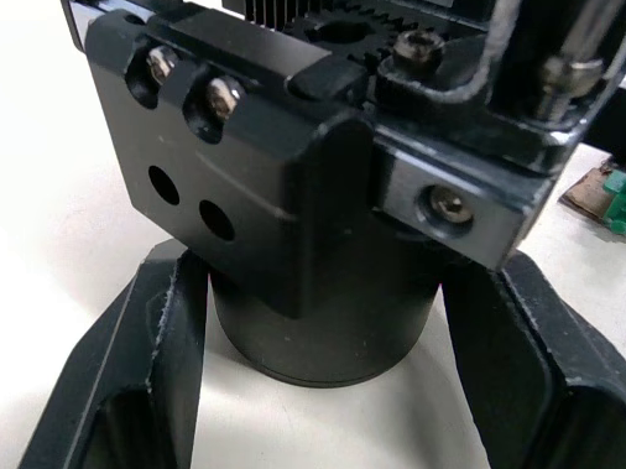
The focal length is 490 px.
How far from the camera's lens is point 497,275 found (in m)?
0.073

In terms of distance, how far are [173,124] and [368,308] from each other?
0.129ft

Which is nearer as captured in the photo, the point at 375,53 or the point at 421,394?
the point at 375,53

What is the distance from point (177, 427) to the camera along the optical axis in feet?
0.217

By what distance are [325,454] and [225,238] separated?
0.158 feet

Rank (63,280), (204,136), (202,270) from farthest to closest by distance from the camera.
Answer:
1. (63,280)
2. (202,270)
3. (204,136)

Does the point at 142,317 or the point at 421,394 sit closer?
the point at 142,317

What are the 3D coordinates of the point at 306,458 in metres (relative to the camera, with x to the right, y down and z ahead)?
(-0.001, 0.040, 0.087)

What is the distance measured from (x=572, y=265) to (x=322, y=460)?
0.080 meters

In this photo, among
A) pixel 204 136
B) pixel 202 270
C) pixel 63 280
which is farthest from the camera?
pixel 63 280

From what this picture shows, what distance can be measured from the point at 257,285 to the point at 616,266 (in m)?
0.102

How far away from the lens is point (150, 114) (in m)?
0.058

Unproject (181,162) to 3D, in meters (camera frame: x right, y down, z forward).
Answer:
(-0.017, -0.009, 0.059)

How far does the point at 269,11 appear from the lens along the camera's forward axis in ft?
0.257

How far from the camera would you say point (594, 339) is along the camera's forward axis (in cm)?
6.4

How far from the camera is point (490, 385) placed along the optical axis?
7.3 centimetres

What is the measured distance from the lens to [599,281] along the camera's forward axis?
121 mm

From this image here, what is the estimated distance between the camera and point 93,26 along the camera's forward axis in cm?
6.1

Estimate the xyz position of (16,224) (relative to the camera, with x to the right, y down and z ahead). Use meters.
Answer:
(-0.077, -0.003, 0.120)

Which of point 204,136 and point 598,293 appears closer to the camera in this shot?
point 204,136

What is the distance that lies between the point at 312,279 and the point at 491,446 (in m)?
0.039

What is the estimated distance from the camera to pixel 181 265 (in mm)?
73

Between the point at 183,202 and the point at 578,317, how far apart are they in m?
0.055
